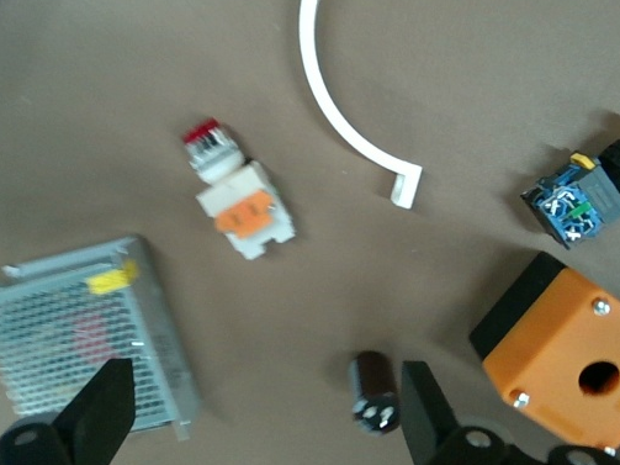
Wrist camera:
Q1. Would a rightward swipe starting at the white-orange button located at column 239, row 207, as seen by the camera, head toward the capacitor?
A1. yes

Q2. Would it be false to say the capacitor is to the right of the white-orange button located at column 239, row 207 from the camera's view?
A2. no

